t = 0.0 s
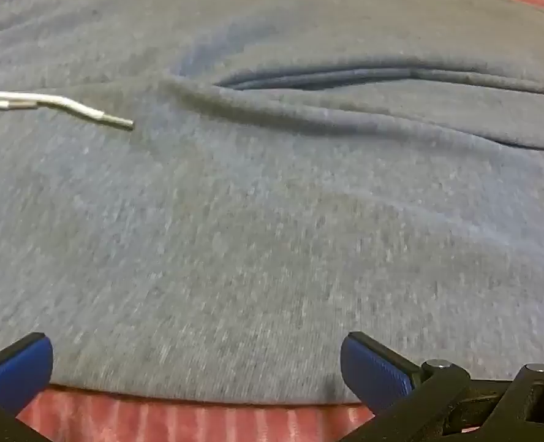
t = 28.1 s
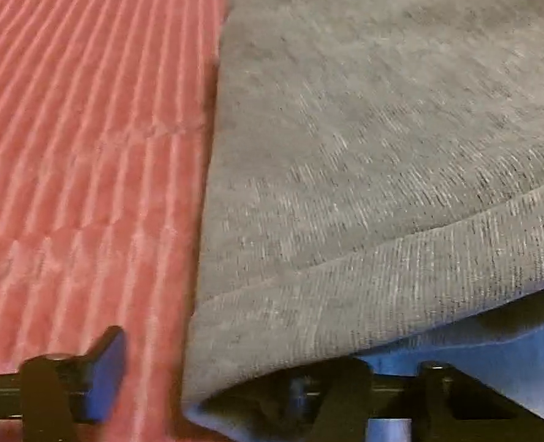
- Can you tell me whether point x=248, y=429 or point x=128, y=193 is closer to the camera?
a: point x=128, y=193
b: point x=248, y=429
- b: point x=248, y=429
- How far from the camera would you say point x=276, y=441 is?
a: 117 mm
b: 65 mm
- a: 117 mm
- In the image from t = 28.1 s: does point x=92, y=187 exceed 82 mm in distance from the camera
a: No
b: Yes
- b: Yes
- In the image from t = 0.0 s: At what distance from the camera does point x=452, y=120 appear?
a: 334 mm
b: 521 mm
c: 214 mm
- a: 334 mm
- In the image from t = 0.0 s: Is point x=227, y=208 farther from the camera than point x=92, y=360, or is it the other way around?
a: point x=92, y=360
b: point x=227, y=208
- b: point x=227, y=208
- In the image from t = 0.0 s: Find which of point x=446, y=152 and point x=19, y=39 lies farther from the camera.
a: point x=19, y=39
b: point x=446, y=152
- a: point x=19, y=39
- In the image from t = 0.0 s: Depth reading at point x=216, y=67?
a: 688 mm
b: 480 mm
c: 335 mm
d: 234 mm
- c: 335 mm
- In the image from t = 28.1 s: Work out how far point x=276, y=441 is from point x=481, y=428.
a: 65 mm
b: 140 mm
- a: 65 mm
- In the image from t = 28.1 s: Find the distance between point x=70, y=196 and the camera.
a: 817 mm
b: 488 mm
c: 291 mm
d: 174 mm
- d: 174 mm
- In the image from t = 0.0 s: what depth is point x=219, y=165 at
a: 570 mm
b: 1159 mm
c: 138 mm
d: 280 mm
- d: 280 mm
